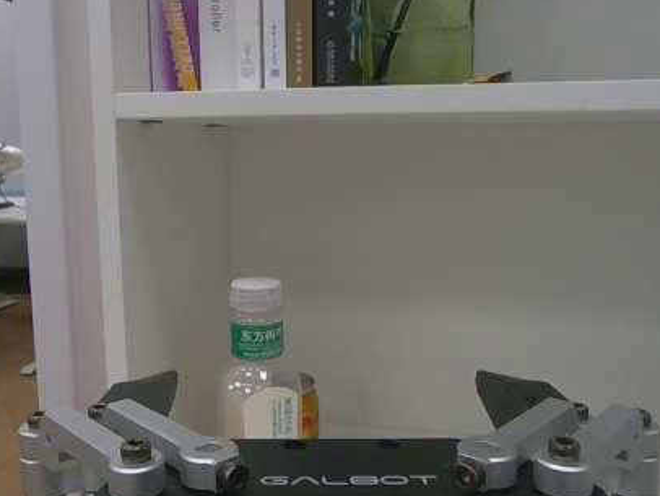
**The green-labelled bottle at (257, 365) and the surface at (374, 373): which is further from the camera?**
surface at (374, 373)

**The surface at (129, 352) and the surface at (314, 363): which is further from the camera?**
surface at (314, 363)

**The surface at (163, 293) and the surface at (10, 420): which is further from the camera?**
surface at (10, 420)

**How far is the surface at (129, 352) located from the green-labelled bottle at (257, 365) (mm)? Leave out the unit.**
101

